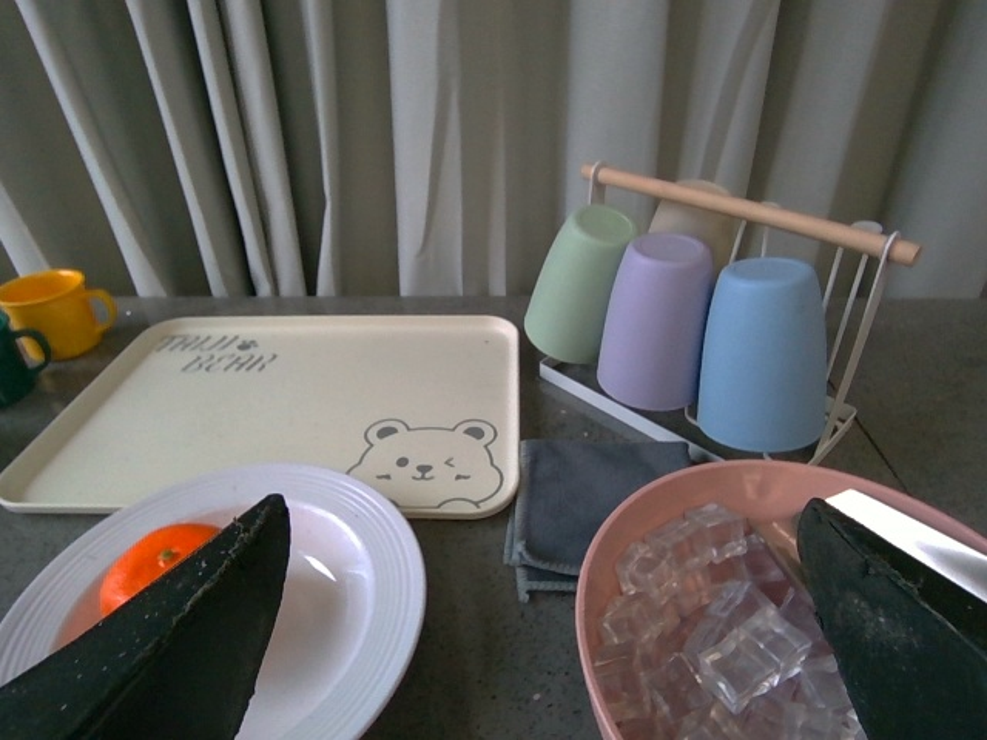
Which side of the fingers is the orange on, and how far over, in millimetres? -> 180 left
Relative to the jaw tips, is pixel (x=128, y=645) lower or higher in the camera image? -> lower
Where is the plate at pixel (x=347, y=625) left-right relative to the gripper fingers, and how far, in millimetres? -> 87 left
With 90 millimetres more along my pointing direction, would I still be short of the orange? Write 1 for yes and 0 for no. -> 1
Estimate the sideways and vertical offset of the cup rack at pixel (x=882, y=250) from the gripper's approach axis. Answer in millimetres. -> 218 right, then 44 down
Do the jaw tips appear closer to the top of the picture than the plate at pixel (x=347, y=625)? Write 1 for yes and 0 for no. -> 1
